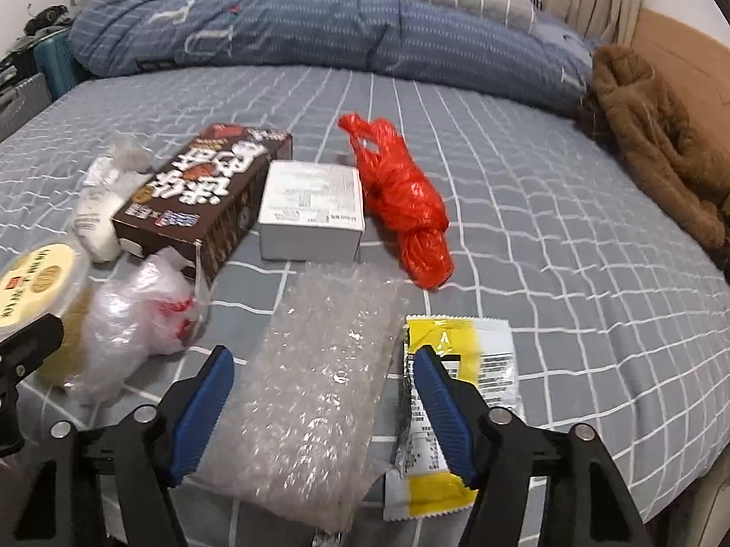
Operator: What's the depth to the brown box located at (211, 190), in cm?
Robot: 21.2 cm
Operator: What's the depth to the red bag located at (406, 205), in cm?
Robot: 21.2 cm
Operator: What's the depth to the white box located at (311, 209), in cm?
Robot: 21.4 cm
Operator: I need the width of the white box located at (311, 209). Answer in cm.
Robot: 7.1 cm
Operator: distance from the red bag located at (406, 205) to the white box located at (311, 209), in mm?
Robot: 66 mm
